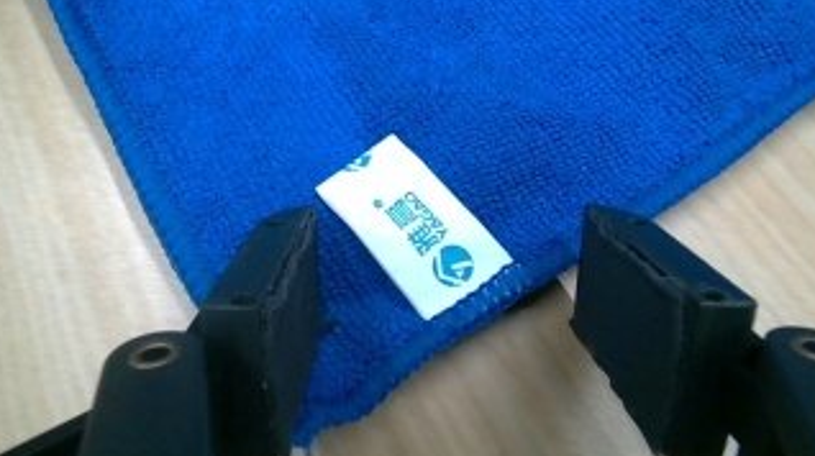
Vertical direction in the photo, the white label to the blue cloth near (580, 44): up.
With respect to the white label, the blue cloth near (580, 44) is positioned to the right in the frame.
